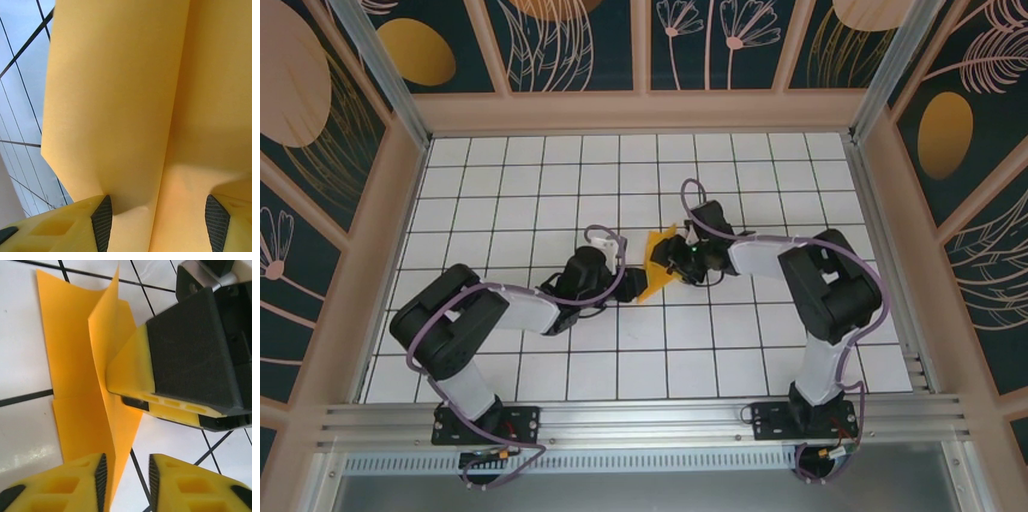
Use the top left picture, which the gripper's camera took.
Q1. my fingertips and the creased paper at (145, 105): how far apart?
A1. 4.5 centimeters.

